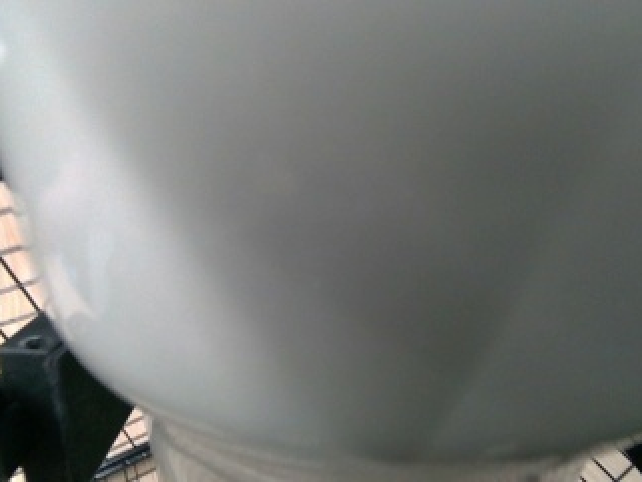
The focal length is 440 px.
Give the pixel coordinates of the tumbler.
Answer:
[366,219]

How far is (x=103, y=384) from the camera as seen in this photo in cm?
7.0

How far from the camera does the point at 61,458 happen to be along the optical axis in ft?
0.205

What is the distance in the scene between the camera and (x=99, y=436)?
0.230 feet

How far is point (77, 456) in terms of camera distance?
0.064m

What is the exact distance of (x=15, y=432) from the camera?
0.197 ft

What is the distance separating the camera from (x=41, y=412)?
6.1cm

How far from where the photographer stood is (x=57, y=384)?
0.061m
